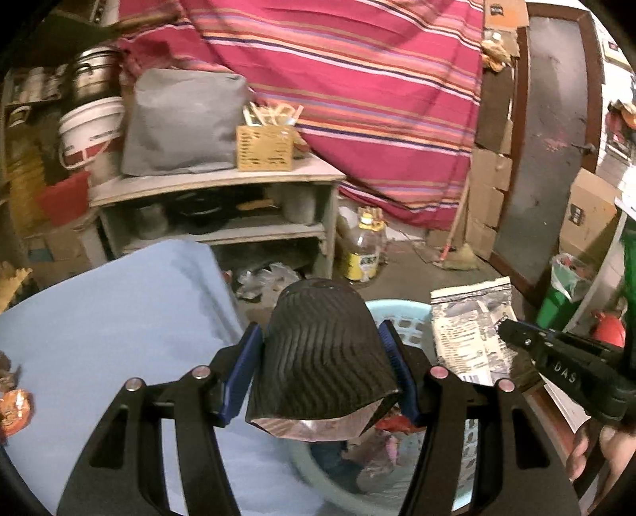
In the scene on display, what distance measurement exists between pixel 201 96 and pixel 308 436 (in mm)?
776

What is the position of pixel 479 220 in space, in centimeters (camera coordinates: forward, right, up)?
(136.1, 106.4, 26.7)

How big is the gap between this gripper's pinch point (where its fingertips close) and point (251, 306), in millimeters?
883

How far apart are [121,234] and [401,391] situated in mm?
901

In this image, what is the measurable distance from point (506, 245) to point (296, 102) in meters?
1.471

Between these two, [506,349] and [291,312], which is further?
[506,349]

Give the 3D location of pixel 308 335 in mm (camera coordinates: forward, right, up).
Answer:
(97, -4, -31)

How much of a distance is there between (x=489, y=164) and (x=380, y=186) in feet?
2.700

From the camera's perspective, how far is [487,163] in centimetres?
119.6

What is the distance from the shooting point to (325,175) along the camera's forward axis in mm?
653

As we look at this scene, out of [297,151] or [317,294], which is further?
[297,151]

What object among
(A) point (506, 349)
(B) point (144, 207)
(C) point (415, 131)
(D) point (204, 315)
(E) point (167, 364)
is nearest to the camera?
(A) point (506, 349)

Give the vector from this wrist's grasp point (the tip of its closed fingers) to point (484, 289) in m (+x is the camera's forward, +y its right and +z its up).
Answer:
(0.072, 0.165, 0.006)

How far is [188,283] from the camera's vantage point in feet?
1.062

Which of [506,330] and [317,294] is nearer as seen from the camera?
[317,294]

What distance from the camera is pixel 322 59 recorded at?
74.6 cm

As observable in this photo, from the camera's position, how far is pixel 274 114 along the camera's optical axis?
23.94 inches

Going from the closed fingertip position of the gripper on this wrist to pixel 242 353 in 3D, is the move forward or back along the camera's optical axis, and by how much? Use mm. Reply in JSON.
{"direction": "back", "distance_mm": 44}

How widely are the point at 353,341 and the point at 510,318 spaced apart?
0.182 metres

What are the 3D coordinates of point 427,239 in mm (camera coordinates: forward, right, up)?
(1524, 730, 144)

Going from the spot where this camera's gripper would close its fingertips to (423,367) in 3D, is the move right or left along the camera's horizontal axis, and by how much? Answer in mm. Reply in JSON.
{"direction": "right", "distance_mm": 39}

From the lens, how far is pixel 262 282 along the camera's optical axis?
901 mm

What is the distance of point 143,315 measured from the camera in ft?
0.856

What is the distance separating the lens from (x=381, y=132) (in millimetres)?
974

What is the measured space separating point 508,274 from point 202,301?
65.41 inches

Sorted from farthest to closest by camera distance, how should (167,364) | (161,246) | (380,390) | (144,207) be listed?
(144,207) → (161,246) → (167,364) → (380,390)

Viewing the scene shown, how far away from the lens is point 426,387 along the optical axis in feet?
0.227
